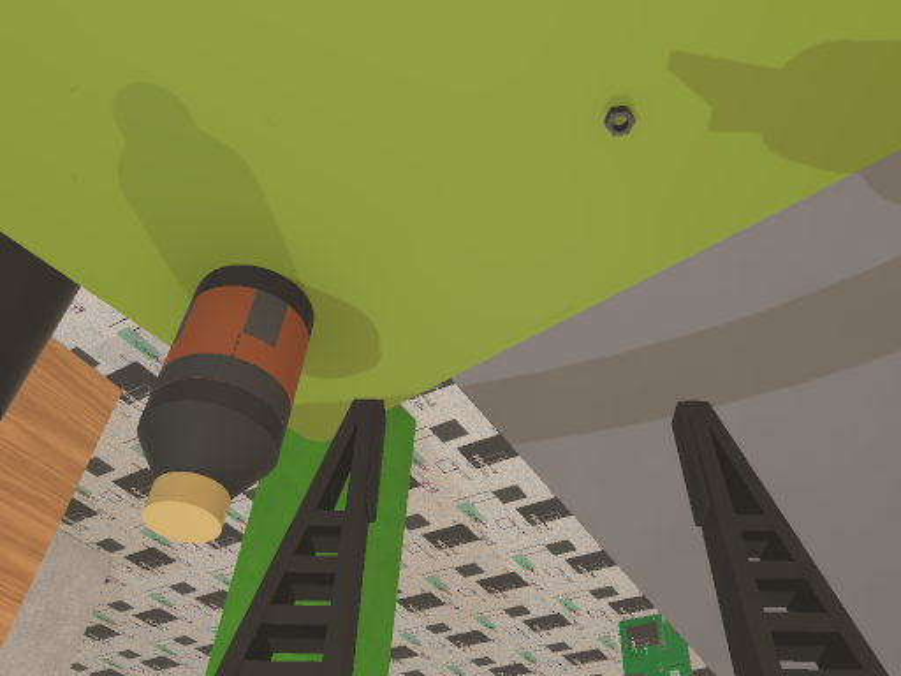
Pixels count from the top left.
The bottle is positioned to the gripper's left.
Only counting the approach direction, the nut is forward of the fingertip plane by 18 centimetres.
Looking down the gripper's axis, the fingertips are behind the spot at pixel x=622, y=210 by 19 centimetres.
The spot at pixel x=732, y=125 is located 21 centimetres from the end effector's fingertips.
